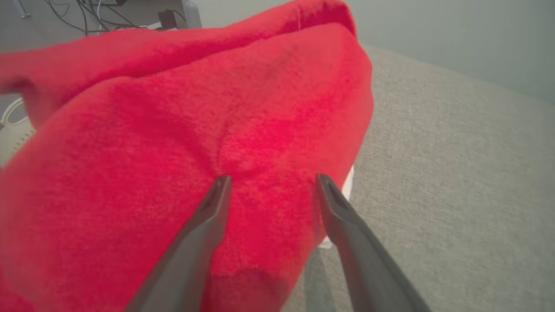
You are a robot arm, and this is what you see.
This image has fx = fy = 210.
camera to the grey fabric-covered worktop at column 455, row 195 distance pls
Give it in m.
0.147 m.
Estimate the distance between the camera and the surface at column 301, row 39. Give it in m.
0.126 m.
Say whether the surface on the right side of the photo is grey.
Yes, the surface on the right is grey.
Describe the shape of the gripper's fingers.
They are long and narrow, tapering towards blunt tips.
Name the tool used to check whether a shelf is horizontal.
a spirit level
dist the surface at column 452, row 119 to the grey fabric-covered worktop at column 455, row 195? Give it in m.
0.085 m.
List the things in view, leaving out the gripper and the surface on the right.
red cloth, dark cables, partly hidden white objects
